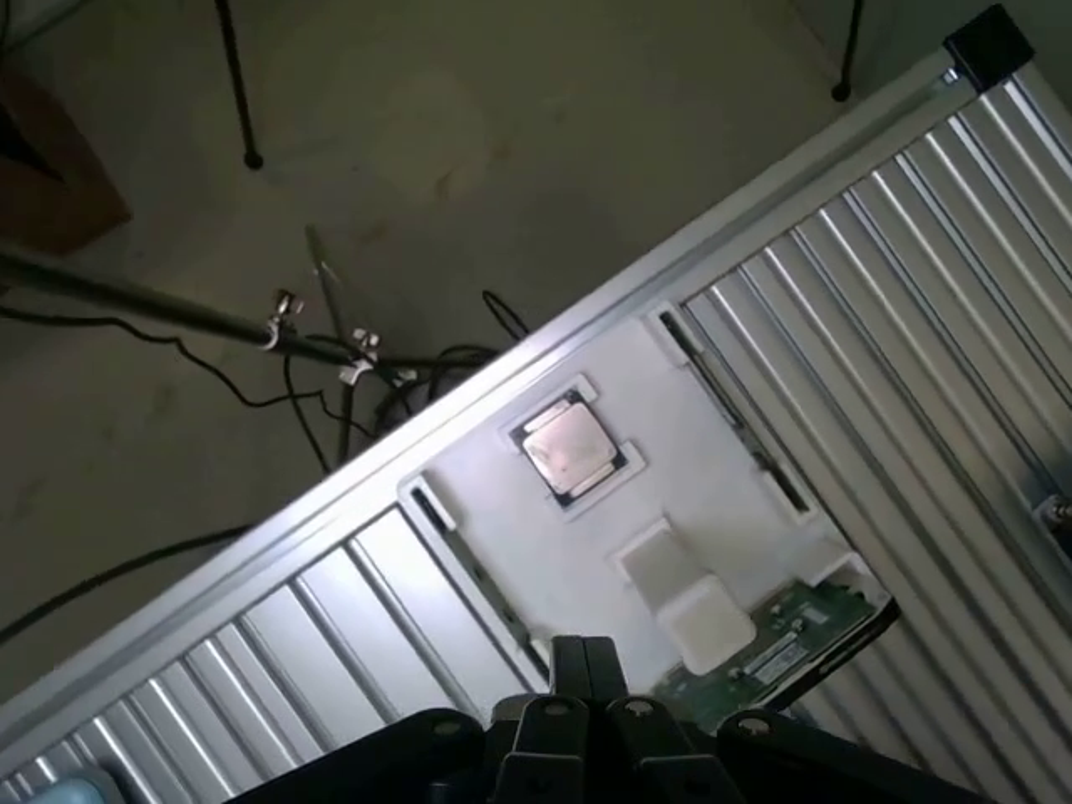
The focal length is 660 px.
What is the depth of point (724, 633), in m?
0.237
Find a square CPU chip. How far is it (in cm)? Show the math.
Pixel: (563, 439)
Edges: (542, 411), (595, 484)
Span in pixels = sqrt((595 - 542)^2 + (484 - 411)^2) = 90 px
Real span: about 5.1 cm
Distance from the camera = focal length * real span / span in pixels = 660 * 5.1 / 90 = 37.4 cm
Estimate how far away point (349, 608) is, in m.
0.386
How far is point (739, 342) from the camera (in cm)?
39.0
